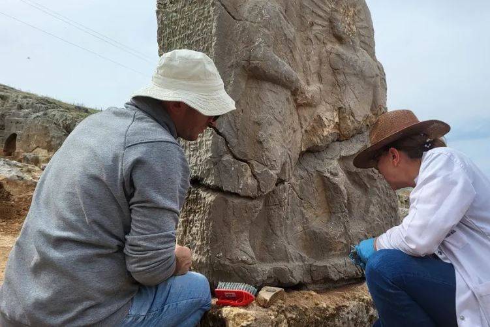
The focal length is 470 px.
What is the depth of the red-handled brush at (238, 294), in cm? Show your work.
Edges: (214, 293), (255, 295)
Real span across the view ~ 21.0 cm
Span in the image = sqrt((255 - 214)**2 + (295 - 293)**2) = 41 px
Depth = focal length * real span / span in the image = 470 * 21.0 / 41 = 240.7 cm
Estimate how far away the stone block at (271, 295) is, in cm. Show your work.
Edges: (256, 296), (284, 296)
Real span across the view ~ 14.9 cm
Span in the image = 284 - 256 = 28 px
Depth = focal length * real span / span in the image = 470 * 14.9 / 28 = 250.1 cm
